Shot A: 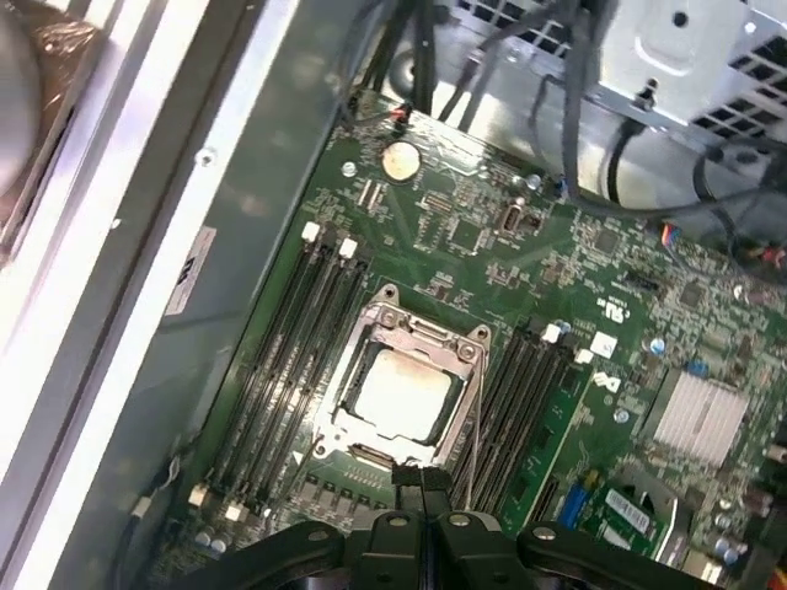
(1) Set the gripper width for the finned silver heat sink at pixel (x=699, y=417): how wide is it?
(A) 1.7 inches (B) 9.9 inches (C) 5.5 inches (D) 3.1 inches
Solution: (A) 1.7 inches
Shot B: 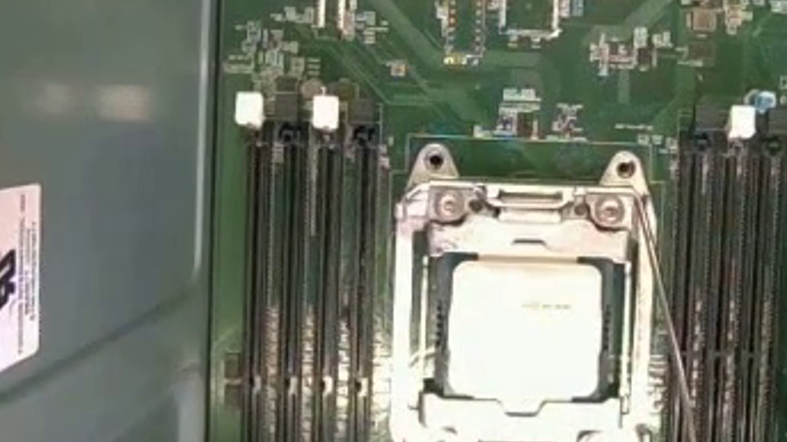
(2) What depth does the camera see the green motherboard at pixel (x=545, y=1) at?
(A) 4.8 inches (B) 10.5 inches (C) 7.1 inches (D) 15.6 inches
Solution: (B) 10.5 inches
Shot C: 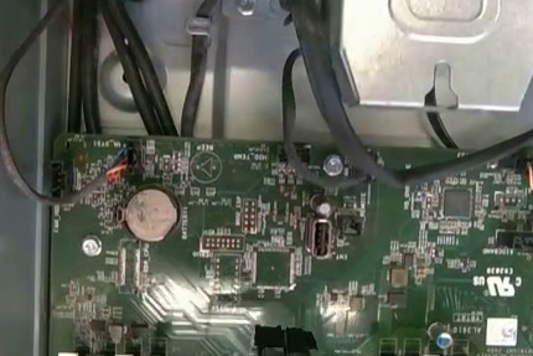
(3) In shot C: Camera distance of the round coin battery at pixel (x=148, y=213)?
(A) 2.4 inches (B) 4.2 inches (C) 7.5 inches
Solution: (C) 7.5 inches
